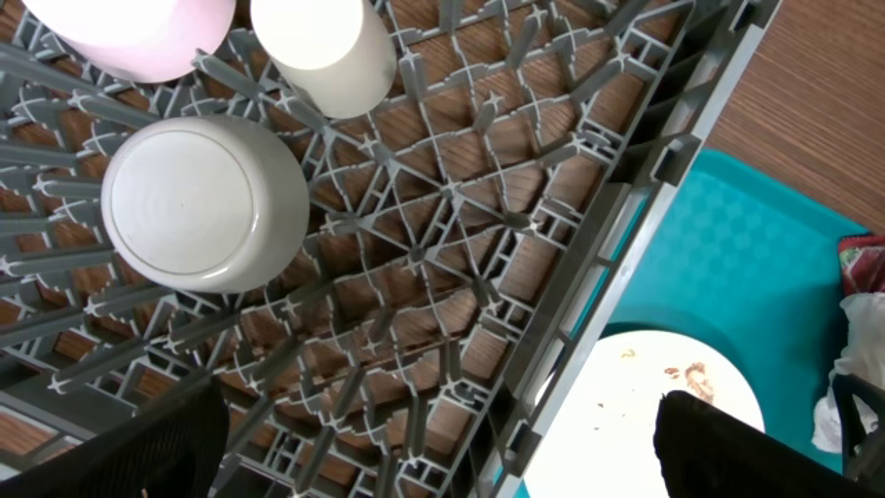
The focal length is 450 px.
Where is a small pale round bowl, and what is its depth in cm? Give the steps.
Pixel: (203, 187)
Opposite edges: (205, 116), (205, 291)
Apparent size = 291 − 116 = 175 px
Physical size ≈ 10.0 cm
Depth = focal length × physical size / apparent size = 450 × 10.0 / 175 = 25.7 cm
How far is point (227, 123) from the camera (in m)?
0.263
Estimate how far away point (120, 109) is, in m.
0.314
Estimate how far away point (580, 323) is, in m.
0.284
